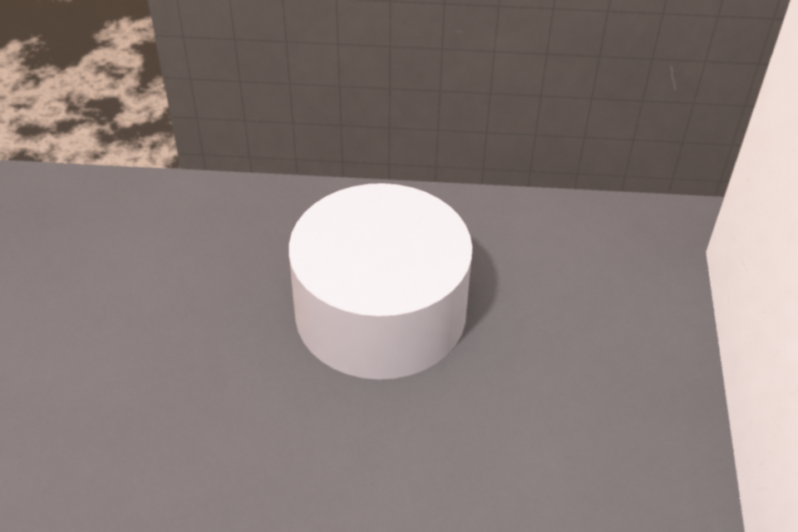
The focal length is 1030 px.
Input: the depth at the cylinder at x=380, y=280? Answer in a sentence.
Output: The depth is 0.209 metres.
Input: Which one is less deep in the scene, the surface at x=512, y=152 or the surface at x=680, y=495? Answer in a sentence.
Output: The surface at x=680, y=495 is the nearer one.
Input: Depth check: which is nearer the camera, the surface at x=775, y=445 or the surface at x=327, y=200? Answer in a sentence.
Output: The surface at x=775, y=445 is closest.
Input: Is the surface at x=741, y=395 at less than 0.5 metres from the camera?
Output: Yep
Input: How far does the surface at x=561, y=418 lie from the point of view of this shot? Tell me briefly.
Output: 0.212 metres from the camera.
